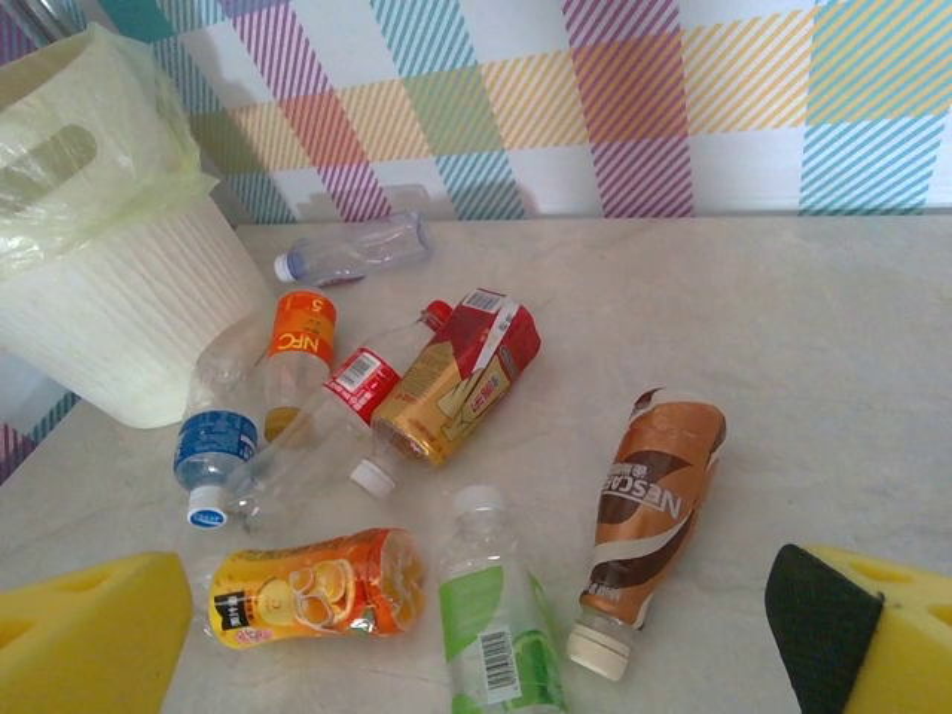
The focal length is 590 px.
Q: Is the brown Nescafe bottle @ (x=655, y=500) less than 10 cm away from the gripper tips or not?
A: no
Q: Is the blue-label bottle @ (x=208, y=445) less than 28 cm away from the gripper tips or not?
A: no
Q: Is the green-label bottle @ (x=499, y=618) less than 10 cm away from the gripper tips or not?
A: no
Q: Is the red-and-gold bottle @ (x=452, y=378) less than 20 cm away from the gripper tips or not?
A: no
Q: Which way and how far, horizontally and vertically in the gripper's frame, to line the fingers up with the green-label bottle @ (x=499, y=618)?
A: right by 1.4 cm / down by 18.5 cm
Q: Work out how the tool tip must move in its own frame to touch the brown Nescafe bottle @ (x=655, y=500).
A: right by 10.1 cm / down by 14.0 cm / forward by 18.7 cm
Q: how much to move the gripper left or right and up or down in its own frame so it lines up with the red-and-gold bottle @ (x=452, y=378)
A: left by 1.5 cm / down by 12.9 cm
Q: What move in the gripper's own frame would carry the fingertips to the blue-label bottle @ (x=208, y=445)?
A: left by 21.4 cm / down by 19.9 cm / forward by 32.4 cm
